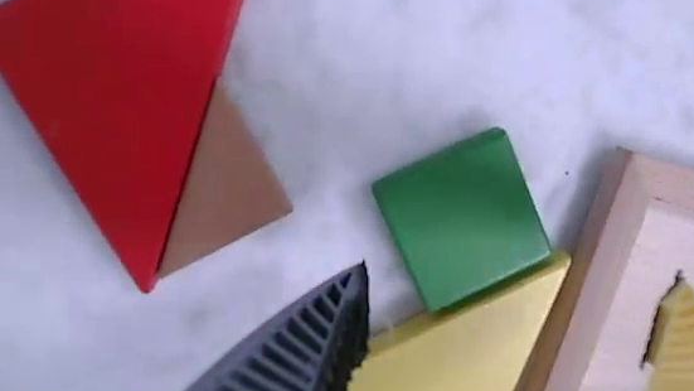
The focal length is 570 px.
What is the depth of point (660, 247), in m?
0.154
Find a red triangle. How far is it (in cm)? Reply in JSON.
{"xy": [127, 68], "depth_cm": 11.9}
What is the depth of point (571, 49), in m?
0.143
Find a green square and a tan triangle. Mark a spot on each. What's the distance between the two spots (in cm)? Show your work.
Green square: pixel (462, 217), depth ≈ 13.7 cm
Tan triangle: pixel (228, 188), depth ≈ 12.8 cm
Gap across the image ≈ 5.4 cm
Depth gap = 13.7 − 12.8 = 0.9 cm
Total distance = √(gap across the image² + depth gap²) = √(5.4² + 0.9²) = 5.5 cm
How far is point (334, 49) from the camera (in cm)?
13.4
